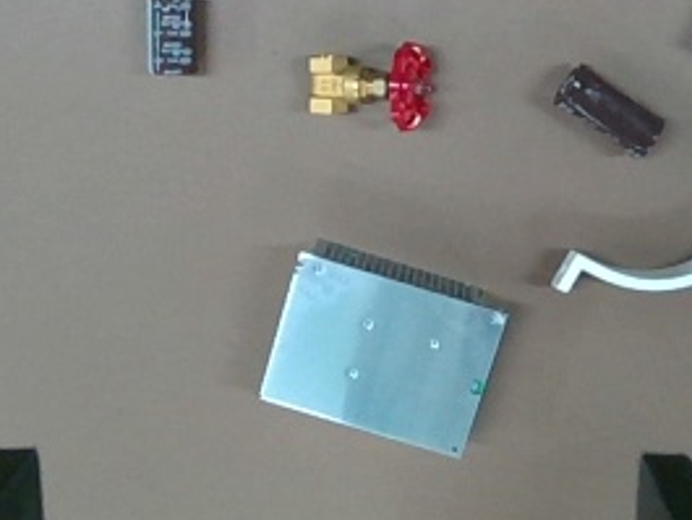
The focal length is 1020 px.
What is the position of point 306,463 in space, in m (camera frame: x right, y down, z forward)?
(-0.025, 0.132, 0.692)

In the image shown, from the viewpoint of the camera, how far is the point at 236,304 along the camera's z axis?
0.67 m

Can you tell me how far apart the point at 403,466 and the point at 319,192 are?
191 mm

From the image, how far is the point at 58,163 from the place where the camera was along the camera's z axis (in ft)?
2.14

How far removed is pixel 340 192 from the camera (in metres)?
0.64

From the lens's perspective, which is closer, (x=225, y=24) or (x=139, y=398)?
(x=225, y=24)

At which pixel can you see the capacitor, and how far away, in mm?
(612, 105), 582 mm

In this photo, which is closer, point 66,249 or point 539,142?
point 539,142

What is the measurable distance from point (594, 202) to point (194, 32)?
26.6cm

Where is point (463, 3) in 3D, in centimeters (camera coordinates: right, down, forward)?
(7.1, -15.5, 59.8)

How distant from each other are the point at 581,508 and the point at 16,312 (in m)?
0.39

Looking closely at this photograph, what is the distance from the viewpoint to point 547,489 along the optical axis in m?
0.68

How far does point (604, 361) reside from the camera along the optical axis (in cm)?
65.2

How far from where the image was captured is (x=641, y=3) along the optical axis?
1.925 ft

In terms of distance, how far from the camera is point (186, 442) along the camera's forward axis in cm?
69.7

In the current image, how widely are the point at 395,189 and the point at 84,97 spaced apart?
20.4 centimetres

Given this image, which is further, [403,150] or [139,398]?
[139,398]

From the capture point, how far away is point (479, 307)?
61.1cm
